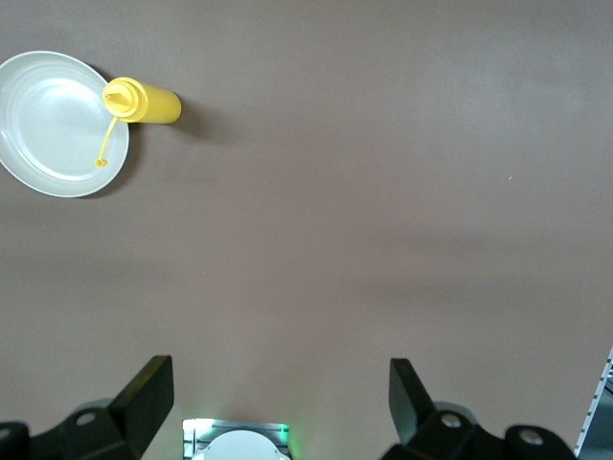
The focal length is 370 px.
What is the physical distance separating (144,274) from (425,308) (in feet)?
1.56

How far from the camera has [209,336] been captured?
64.0 centimetres

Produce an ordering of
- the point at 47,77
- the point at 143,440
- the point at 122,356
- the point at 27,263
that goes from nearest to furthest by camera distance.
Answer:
the point at 143,440 → the point at 47,77 → the point at 27,263 → the point at 122,356

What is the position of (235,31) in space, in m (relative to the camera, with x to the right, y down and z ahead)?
(-0.103, -0.280, 0.513)

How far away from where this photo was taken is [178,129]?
547 mm

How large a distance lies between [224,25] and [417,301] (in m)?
0.52

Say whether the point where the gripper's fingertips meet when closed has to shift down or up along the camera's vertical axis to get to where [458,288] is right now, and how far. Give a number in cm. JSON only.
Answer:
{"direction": "down", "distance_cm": 3.8}

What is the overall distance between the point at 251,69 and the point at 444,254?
41.7 cm

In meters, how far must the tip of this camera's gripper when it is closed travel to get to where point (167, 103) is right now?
0.42

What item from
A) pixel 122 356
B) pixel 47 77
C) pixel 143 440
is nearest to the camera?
pixel 143 440

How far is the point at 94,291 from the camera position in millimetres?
612

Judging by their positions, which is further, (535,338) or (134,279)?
(535,338)

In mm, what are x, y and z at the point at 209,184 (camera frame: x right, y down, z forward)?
(-153, -73, 570)

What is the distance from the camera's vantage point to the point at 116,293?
61.4 centimetres

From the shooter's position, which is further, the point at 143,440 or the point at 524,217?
the point at 524,217

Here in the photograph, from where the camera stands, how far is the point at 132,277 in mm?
607

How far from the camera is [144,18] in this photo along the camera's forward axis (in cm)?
50.7

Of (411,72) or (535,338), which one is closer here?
(411,72)

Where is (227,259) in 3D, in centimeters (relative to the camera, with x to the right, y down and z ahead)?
(-13.2, 4.5, 60.3)

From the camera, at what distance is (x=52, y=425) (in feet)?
2.22

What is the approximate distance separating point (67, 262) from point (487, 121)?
0.70m

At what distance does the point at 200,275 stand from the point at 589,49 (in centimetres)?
68.2

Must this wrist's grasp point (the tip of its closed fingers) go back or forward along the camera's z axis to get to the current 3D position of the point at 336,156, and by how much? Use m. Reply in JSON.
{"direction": "forward", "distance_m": 0.401}

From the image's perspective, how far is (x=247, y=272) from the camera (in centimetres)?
61.1

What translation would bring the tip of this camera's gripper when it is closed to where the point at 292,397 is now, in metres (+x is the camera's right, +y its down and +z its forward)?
(-0.019, 0.244, 0.515)

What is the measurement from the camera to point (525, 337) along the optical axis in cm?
65.9

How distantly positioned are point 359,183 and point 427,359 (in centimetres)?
34.6
